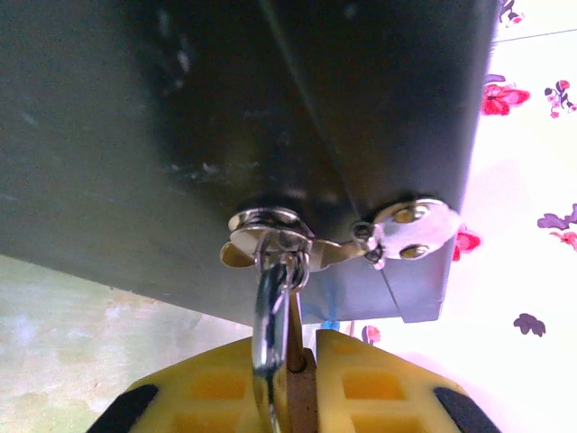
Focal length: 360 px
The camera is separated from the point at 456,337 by 22.9 inches.
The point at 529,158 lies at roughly 23.7 inches from the camera.
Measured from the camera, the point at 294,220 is 2.4 inches away.
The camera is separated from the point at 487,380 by 21.8 inches.
